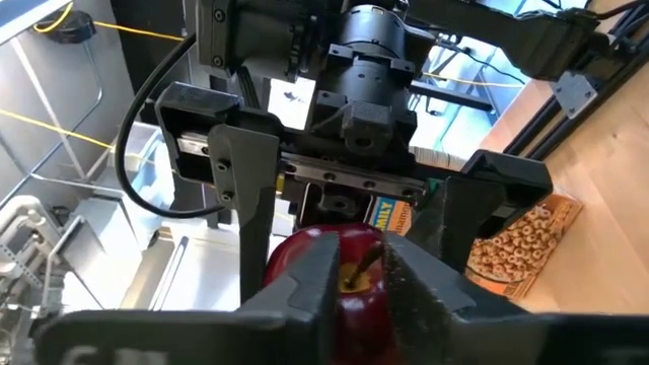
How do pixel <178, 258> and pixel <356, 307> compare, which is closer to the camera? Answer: Pixel <356, 307> is closer to the camera.
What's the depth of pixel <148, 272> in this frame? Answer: 157.0 in or so.
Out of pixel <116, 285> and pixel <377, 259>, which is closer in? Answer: Going with pixel <377, 259>.
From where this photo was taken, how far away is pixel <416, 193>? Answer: 6.3 in or so.
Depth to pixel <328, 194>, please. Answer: Around 6.6 in.
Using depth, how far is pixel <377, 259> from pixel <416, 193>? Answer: About 2.4 in, straight-line.
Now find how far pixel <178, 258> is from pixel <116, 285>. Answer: It's about 32.3 in.
